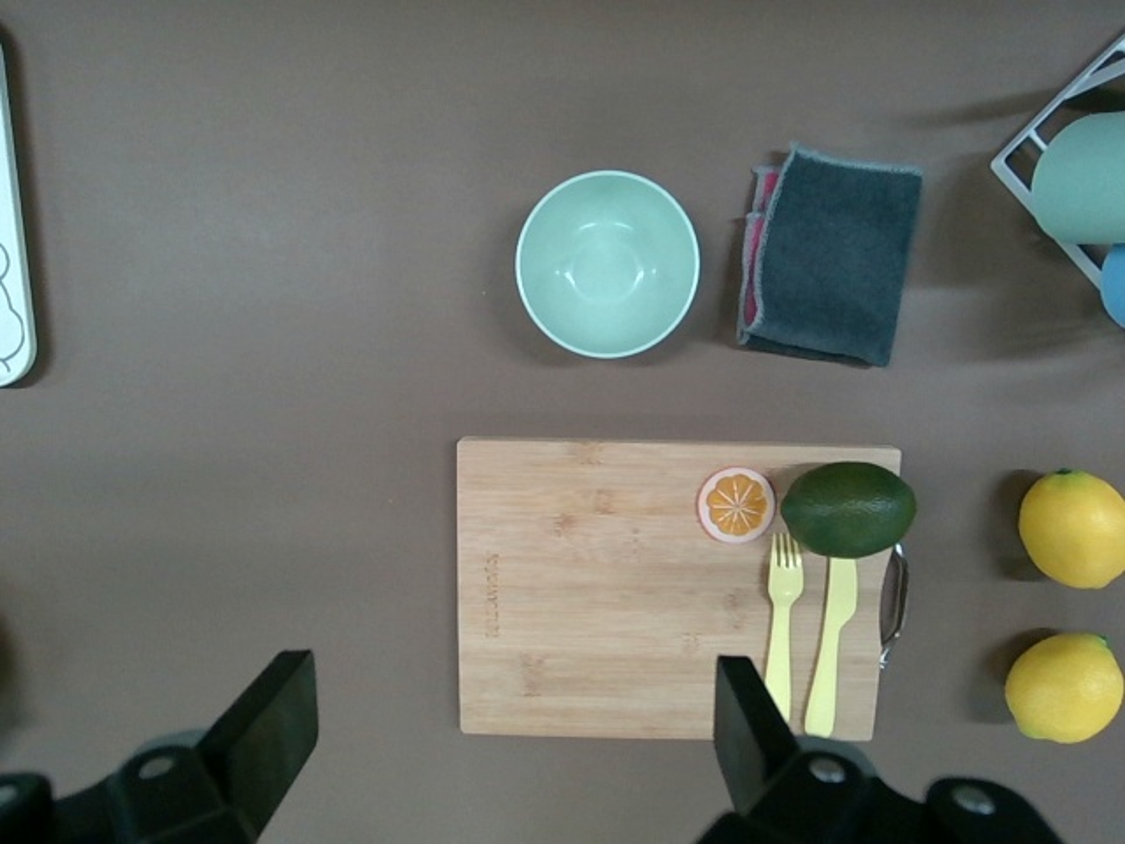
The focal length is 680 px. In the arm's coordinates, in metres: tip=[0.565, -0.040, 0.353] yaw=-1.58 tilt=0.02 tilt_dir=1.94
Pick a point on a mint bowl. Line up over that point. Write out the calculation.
Mint bowl: pixel (607, 250)
Going straight down, the gripper lands at: (558, 447)
Offset right in the image ≈ 0.037 m
Offset up in the image ≈ 0.141 m
Image right, in the arm's axes = (cos(yaw), sin(yaw)) = (cos(-1.58), sin(-1.58)) = (-0.009, -1.000)
Image up, in the arm's axes = (-sin(yaw), cos(yaw)) = (1.000, -0.009)
Move = offset right · image right + offset up · image up = 0.037 · (-0.009, -1.000) + 0.141 · (1.000, -0.009) = (0.141, -0.038) m
New position = tip + move = (0.565, -0.040) + (0.141, -0.038) = (0.706, -0.078) m
Length of the move = √(0.141² + (-0.038)²) = 0.146 m
Already lined up (within 0.02 m)? 0.146 ≥ 0.02, so no
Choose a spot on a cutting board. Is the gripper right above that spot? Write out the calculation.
Cutting board: pixel (600, 602)
Going straight down, the gripper lands at: (558, 447)
Offset right in the image ≈ 0.030 m
Offset up in the image ≈ -0.121 m
Image right, in the arm's axes = (cos(yaw), sin(yaw)) = (cos(-1.58), sin(-1.58)) = (-0.009, -1.000)
Image up, in the arm's axes = (-sin(yaw), cos(yaw)) = (1.000, -0.009)
Move = offset right · image right + offset up · image up = 0.030 · (-0.009, -1.000) + (-0.121) · (1.000, -0.009) = (-0.121, -0.029) m
New position = tip + move = (0.565, -0.040) + (-0.121, -0.029) = (0.444, -0.069) m
Length of the move = √((-0.121)² + (-0.029)²) = 0.124 m
Lined up (within 0.02 m)? 0.124 ≥ 0.02, so no
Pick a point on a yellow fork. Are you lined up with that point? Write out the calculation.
Yellow fork: pixel (786, 575)
Going straight down, the gripper lands at: (558, 447)
Offset right in the image ≈ 0.169 m
Offset up in the image ≈ -0.098 m
Image right, in the arm's axes = (cos(yaw), sin(yaw)) = (cos(-1.58), sin(-1.58)) = (-0.009, -1.000)
Image up, in the arm's axes = (-sin(yaw), cos(yaw)) = (1.000, -0.009)
Move = offset right · image right + offset up · image up = 0.169 · (-0.009, -1.000) + (-0.098) · (1.000, -0.009) = (-0.100, -0.168) m
New position = tip + move = (0.565, -0.040) + (-0.100, -0.168) = (0.465, -0.208) m
Length of the move = √((-0.100)² + (-0.168)²) = 0.196 m
Lined up (within 0.02 m)? 0.196 ≥ 0.02, so no
